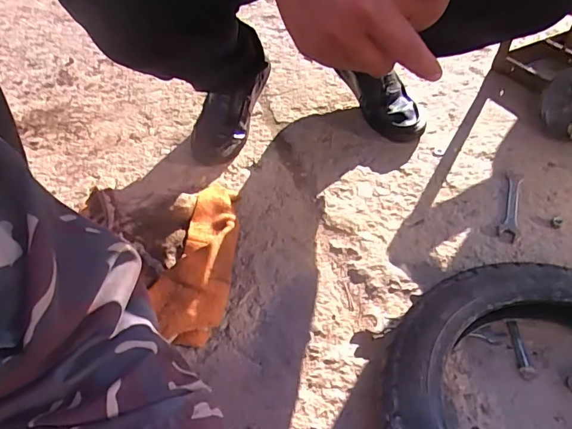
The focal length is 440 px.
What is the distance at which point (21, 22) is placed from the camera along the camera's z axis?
3.709 feet

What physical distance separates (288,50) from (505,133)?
0.503 m

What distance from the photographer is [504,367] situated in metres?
0.541

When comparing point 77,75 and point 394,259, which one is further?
point 77,75

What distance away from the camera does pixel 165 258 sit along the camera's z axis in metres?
0.646

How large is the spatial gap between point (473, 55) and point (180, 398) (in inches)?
38.90

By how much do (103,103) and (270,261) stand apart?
533 millimetres

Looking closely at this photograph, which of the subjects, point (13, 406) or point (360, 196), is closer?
point (13, 406)

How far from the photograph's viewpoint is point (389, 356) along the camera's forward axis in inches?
19.64

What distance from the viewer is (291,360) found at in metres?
0.559

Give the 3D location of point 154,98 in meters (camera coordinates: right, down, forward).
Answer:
(-0.276, -0.243, 0.929)

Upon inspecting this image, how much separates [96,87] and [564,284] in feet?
3.059

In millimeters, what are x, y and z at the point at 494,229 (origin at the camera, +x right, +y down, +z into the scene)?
(318, 23, 674)

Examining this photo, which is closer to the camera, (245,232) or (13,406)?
(13,406)

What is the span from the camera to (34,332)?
0.775 feet

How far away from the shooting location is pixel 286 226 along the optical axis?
0.706 m

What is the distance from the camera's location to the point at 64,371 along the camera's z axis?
26.6cm

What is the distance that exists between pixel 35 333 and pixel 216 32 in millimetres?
468

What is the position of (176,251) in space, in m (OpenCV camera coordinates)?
(-0.163, 0.055, 0.656)

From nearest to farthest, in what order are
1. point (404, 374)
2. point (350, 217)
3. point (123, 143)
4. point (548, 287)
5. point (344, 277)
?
point (404, 374), point (548, 287), point (344, 277), point (350, 217), point (123, 143)

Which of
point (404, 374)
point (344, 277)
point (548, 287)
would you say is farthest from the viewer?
point (344, 277)

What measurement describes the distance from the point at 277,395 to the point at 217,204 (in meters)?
0.314

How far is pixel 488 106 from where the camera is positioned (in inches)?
34.43
